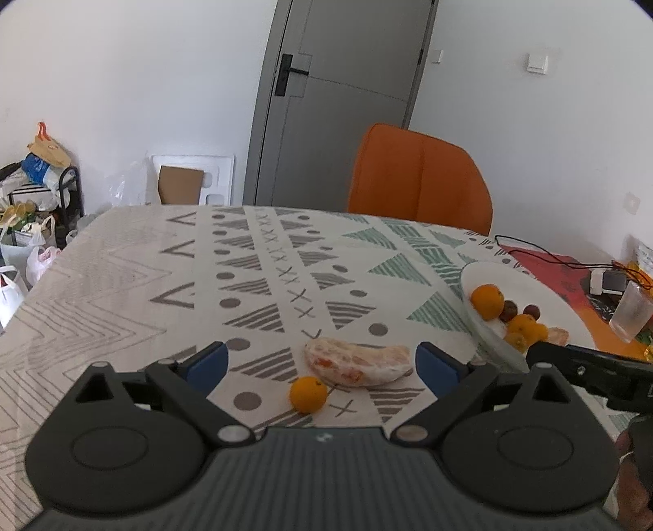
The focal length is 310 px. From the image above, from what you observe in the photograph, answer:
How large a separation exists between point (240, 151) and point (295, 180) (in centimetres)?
34.8

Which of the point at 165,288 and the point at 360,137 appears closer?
the point at 165,288

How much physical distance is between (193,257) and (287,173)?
1398 mm

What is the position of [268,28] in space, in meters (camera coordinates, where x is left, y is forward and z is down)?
(0.275, 1.128, -1.215)

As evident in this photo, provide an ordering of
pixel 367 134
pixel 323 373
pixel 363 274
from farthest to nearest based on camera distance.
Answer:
pixel 367 134, pixel 363 274, pixel 323 373

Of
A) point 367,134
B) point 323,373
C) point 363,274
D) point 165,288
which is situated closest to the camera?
point 323,373

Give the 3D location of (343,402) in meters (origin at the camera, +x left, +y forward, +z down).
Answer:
(-0.013, 0.199, 0.090)

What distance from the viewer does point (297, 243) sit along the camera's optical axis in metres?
0.374

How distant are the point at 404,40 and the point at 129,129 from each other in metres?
1.577

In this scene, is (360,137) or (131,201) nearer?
(131,201)

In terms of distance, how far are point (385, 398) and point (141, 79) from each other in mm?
1679

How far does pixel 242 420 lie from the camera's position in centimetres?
17.0

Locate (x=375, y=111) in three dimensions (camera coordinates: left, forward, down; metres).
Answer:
(-0.290, 1.524, -0.908)

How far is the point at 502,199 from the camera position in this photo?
1.025 meters

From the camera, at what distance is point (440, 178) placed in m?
0.797

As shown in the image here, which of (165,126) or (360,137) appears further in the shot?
(360,137)

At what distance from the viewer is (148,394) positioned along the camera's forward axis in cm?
8.1

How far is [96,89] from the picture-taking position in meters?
1.011

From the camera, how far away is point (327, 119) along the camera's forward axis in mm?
1487

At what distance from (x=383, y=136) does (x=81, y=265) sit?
0.695 meters

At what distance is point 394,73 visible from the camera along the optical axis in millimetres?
1415

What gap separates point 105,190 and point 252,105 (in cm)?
86.8

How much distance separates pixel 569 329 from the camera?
0.969 ft
